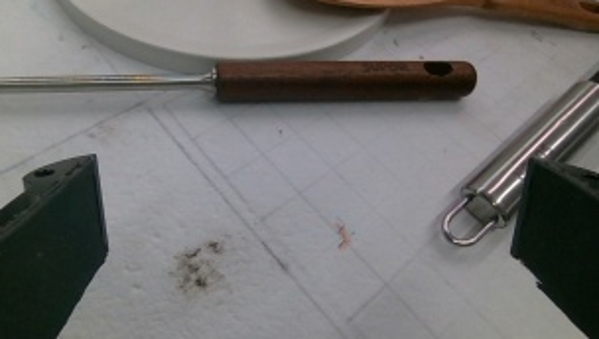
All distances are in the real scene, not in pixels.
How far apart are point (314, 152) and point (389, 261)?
55 millimetres

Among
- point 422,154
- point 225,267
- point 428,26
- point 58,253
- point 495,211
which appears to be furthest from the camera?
point 428,26

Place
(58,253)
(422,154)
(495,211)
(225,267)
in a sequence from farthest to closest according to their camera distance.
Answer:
(422,154), (495,211), (225,267), (58,253)

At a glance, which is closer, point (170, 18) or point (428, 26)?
point (170, 18)

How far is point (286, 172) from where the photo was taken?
0.181 metres

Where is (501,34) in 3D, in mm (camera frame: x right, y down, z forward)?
(119, -80, 259)

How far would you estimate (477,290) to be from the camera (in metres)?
0.167

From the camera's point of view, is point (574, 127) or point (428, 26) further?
point (428, 26)

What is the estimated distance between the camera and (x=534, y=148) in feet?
0.633

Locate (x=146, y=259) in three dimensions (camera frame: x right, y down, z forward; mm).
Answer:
(-55, 32, 151)

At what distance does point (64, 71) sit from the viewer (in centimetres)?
19.0

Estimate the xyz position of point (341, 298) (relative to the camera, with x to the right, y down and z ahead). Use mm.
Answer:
(15, 46, 156)

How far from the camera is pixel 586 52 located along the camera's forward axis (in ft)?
0.859

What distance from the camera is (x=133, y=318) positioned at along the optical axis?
0.140 metres

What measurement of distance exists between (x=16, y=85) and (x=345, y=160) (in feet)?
0.477

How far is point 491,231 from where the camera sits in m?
0.182

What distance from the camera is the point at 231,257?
15.7 cm

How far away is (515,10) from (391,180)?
14.7cm

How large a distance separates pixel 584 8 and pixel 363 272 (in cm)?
22.8

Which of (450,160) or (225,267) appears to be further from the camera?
(450,160)

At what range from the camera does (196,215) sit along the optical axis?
0.535 feet

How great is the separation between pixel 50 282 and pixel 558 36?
0.975 feet

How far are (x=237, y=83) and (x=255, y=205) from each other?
0.055 m
